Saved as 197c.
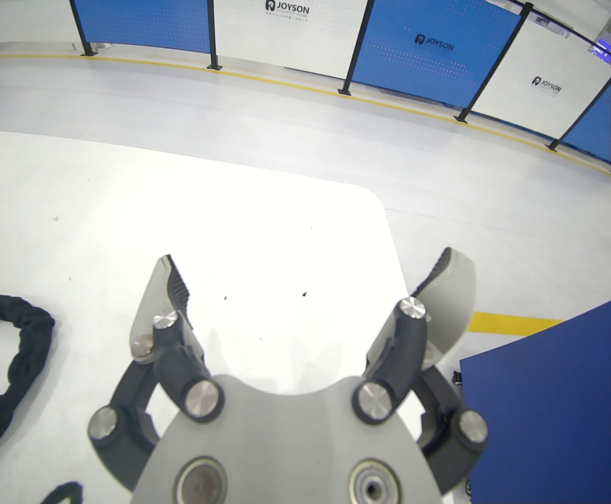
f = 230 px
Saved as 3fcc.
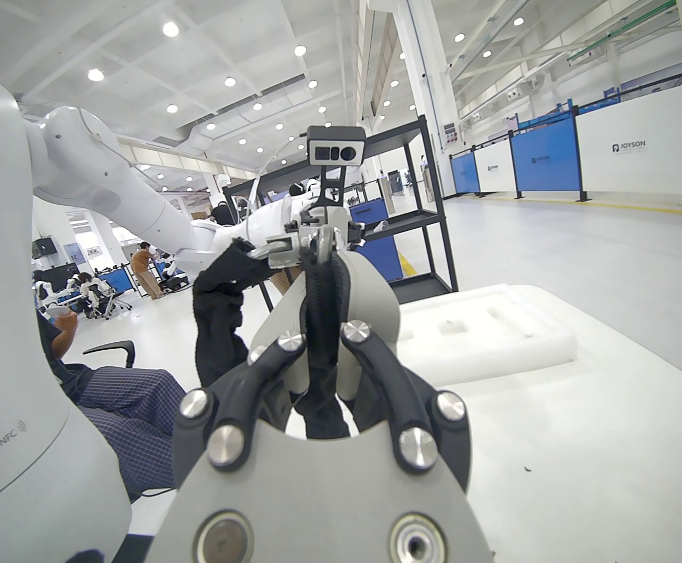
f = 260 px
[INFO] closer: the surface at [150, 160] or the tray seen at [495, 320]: tray seen at [495, 320]
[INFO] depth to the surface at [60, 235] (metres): 5.54
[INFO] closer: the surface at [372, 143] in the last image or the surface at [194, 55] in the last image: surface at [372, 143] in the last image
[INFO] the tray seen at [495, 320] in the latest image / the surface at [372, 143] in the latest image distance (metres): 0.76
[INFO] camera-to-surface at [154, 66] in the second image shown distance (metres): 4.23
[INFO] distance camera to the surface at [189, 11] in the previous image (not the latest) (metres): 2.02
